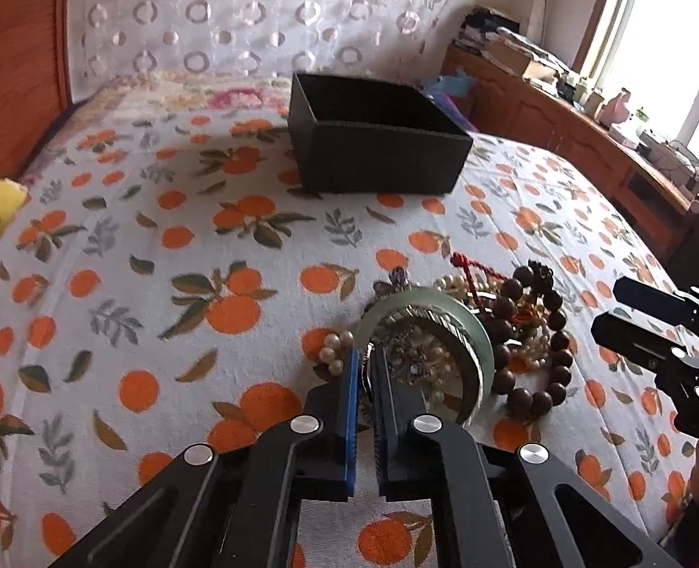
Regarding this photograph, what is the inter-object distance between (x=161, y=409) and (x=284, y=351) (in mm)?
66

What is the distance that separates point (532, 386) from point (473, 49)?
7.515 ft

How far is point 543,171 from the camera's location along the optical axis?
0.387m

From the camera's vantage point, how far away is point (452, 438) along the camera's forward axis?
0.233ft

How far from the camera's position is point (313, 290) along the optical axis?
18.8 centimetres

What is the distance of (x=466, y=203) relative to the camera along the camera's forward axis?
0.923ft

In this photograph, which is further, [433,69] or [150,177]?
[433,69]

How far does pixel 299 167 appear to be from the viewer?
25.5cm

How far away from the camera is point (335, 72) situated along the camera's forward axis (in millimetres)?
1870

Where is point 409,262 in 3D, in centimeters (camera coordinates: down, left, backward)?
(-1.4, -3.9, -21.8)

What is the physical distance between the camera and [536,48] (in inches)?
51.16

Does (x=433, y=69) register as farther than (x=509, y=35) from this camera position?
Yes

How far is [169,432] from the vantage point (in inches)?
4.81

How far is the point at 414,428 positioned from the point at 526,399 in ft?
0.363

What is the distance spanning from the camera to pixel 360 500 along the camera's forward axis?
120 millimetres

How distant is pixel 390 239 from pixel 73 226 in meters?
0.229

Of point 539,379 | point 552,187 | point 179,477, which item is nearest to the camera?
point 179,477

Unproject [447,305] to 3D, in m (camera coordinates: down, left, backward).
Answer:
(0.011, -0.049, -0.166)

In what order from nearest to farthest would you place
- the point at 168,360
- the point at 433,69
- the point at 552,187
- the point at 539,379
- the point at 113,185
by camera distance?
the point at 168,360, the point at 539,379, the point at 113,185, the point at 552,187, the point at 433,69

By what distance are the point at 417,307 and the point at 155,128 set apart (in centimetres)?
30.9

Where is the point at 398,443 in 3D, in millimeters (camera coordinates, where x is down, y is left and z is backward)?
(38, -11, -75)

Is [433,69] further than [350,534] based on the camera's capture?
Yes

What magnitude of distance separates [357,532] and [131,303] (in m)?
0.156
